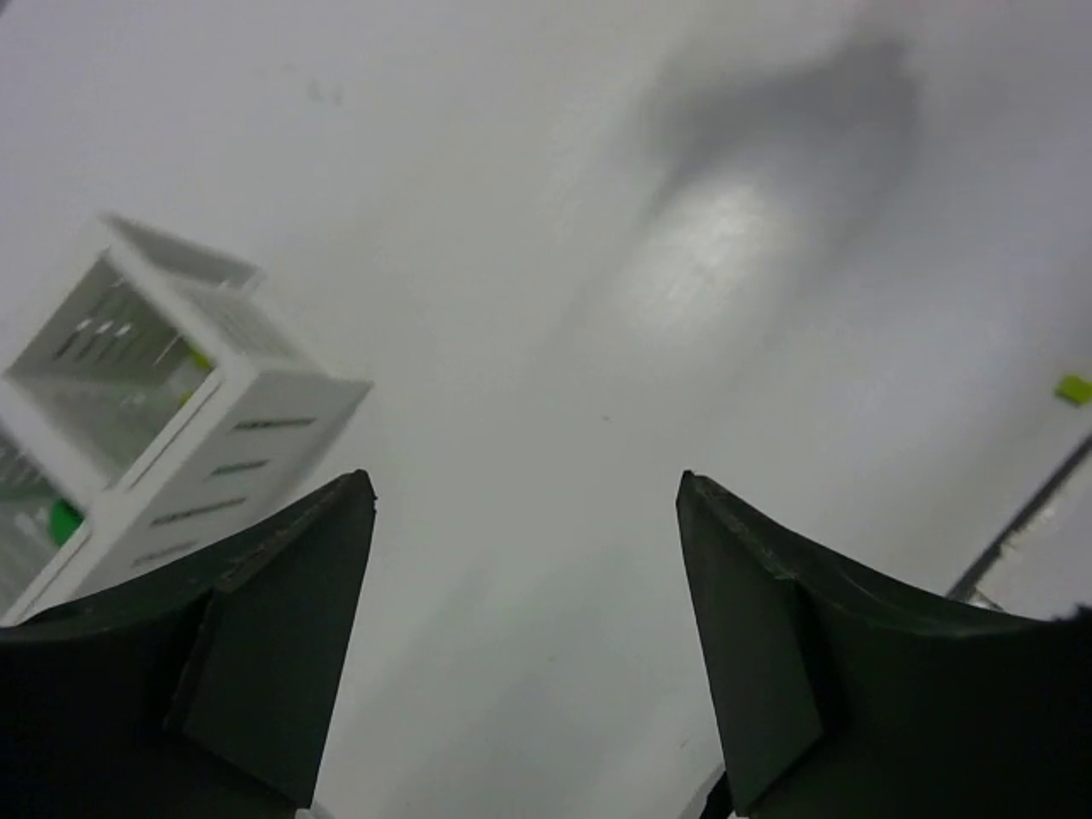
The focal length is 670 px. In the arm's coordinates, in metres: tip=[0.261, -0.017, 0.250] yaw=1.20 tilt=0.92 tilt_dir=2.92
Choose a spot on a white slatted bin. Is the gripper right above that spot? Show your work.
White slatted bin: at (162, 401)
Spot straight below the gripper: (623, 455)
Error right in the image ≈ -0.255 m
Error up in the image ≈ 0.034 m
Image right, in the arm's axes = (cos(yaw), sin(yaw)) = (cos(1.20), sin(1.20)) = (0.362, 0.932)
Image up, in the arm's axes = (-sin(yaw), cos(yaw)) = (-0.932, 0.362)
Move = error right * image right + error up * image up = -0.255 * (0.362, 0.932) + 0.034 * (-0.932, 0.362) = (-0.124, -0.225) m
Goal = tip + move = (0.261, -0.017) + (-0.124, -0.225) = (0.137, -0.242) m
Length of the move = sqrt((-0.124)^2 + (-0.225)^2) = 0.257 m
Lined up (within 0.02 m)? 0.257 >= 0.02, so no
